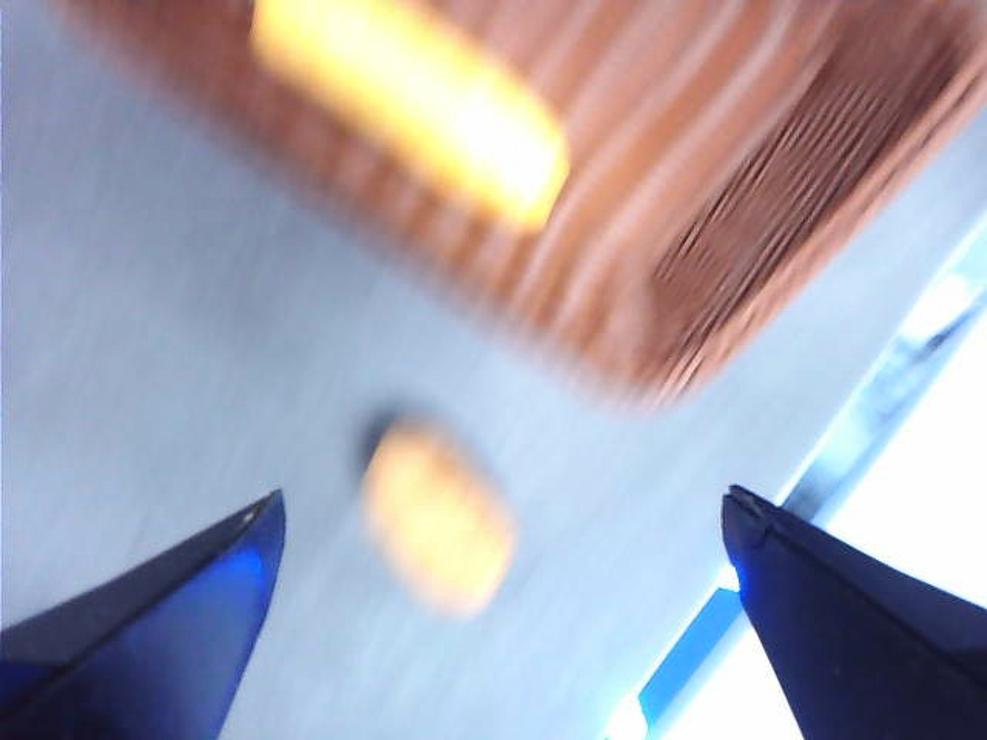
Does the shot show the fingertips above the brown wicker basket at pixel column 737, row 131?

No.

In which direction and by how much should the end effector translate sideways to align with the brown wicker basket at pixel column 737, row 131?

4.7 inches right.

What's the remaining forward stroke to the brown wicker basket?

10.5 inches.

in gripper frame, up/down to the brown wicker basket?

2.4 inches up.

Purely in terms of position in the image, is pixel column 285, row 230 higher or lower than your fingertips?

Higher.

